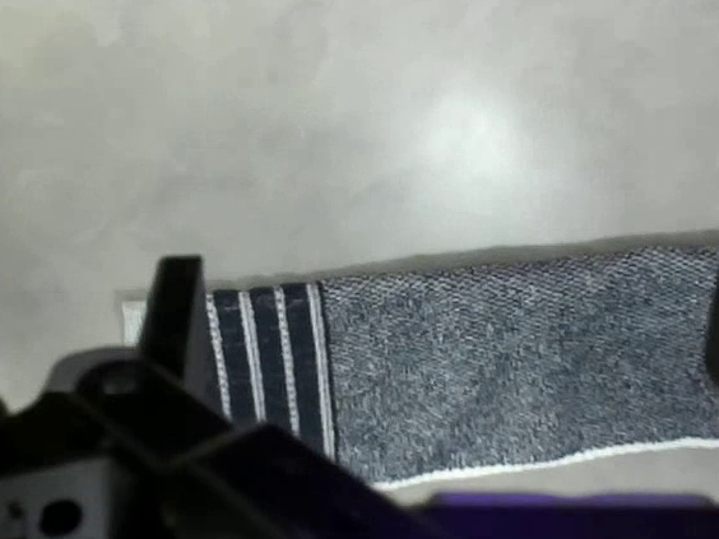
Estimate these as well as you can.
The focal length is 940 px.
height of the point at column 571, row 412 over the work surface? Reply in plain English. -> It's 1.7 cm up.
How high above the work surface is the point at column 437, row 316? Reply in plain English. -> It's 1.7 cm up.
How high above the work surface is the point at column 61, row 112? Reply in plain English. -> Its height is 0.0 cm.
